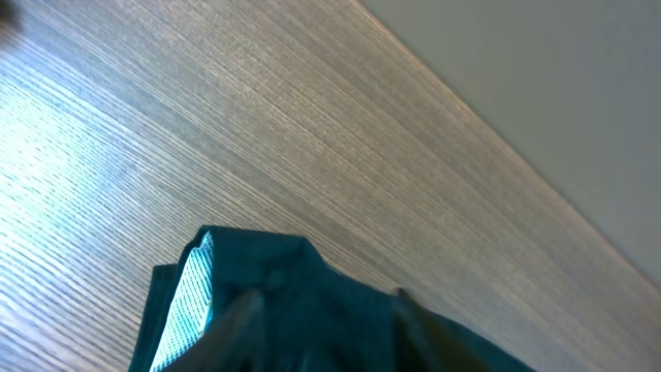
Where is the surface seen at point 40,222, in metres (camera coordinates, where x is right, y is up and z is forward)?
(-0.155, -0.019, 0.177)

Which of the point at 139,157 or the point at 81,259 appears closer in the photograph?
the point at 81,259

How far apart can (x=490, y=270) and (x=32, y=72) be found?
0.382 m

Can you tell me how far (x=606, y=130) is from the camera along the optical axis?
1.095 feet

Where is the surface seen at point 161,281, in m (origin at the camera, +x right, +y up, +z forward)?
(-0.098, -0.055, 0.193)

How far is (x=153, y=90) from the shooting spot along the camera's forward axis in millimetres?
229

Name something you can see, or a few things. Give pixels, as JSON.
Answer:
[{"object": "dark cloth", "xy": [309, 309]}]

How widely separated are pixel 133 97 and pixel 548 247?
42.5cm

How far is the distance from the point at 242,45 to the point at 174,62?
0.058m

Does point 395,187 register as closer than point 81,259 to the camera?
No

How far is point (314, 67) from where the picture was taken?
30.3cm

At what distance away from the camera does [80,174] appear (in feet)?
0.631

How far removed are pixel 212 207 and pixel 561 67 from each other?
0.333 m

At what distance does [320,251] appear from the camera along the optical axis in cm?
24.6

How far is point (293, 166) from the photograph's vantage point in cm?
25.9

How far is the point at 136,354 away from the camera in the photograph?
0.176 m

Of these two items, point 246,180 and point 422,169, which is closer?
point 246,180

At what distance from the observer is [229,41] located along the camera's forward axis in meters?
0.270
